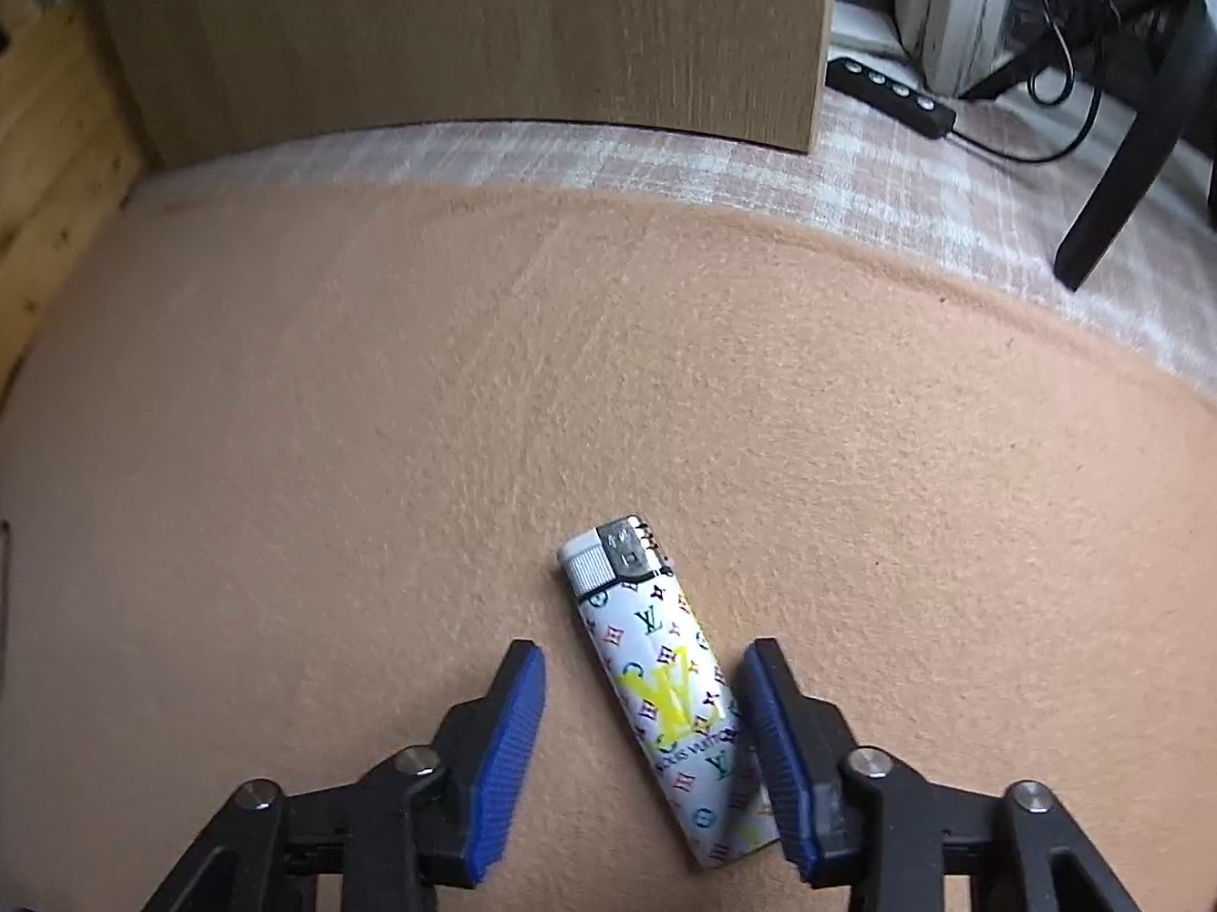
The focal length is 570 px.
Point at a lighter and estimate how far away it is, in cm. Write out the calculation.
Pixel: (669, 693)
Edges: (625, 714), (720, 668)
Size in the image = √((720 − 625)² + (714 − 668)²) = 106 px
Actual size ≈ 2.3 cm
Distance from the camera = focal length × actual size ÷ size in the image = 570 × 2.3 ÷ 106 = 12.4 cm
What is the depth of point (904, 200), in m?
0.176
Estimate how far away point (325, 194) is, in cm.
22.3
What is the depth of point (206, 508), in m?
0.166
